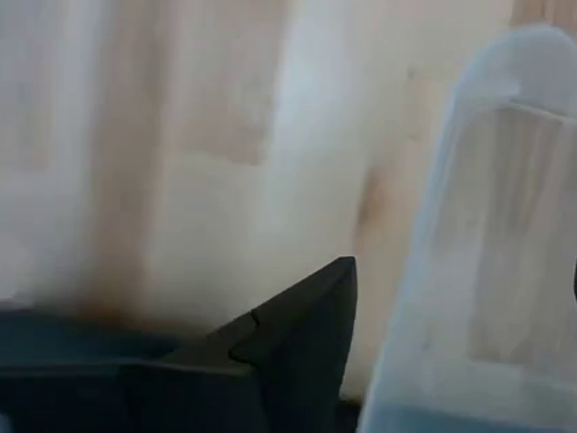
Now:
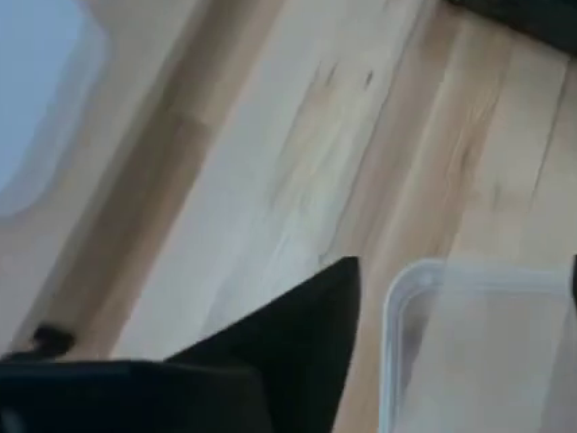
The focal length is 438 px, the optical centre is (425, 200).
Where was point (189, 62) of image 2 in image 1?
out of view
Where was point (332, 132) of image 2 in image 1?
out of view
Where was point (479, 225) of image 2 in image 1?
out of view
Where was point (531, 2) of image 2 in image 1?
out of view
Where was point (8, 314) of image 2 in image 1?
out of view
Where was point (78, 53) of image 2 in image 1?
out of view
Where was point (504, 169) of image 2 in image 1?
out of view
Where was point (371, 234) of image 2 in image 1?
out of view
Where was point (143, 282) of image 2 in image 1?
out of view
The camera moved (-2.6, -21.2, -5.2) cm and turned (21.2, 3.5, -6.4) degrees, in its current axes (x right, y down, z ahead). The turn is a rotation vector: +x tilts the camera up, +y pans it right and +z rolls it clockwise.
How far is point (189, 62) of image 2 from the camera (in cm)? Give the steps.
Match in image 1: out of view, so can't triangulate
Depth ~ 30.7 cm
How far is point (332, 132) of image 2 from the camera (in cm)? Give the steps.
Match in image 1: out of view, so can't triangulate
Depth ~ 30.7 cm
